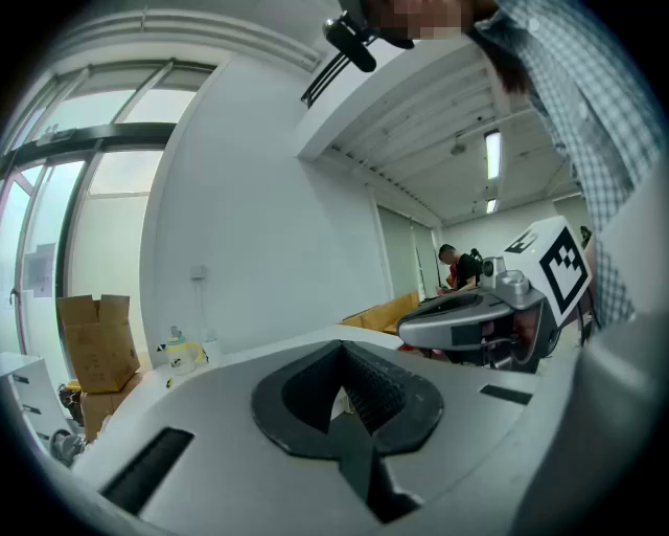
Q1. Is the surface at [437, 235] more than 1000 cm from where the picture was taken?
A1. nope

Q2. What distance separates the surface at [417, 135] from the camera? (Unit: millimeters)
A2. about 1452 mm

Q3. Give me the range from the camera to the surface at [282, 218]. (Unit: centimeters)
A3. about 120.6 cm

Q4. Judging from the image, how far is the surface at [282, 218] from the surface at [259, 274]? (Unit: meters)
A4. about 0.493 m

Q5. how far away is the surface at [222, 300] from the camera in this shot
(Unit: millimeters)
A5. about 841 mm

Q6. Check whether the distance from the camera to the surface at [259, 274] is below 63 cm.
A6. nope

